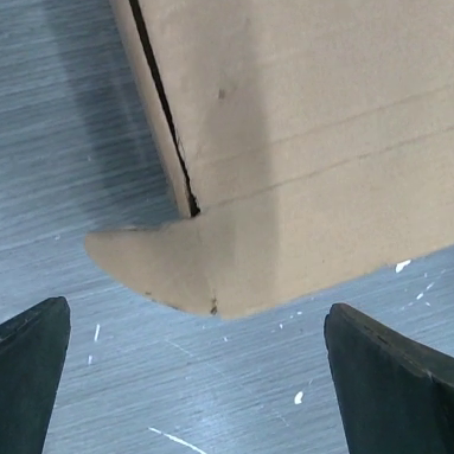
the brown cardboard box located at <356, 119> ahead of fingertips along the tool axis:
69 millimetres
the brown cardboard box located at <356, 119> left or right of hand:
Right
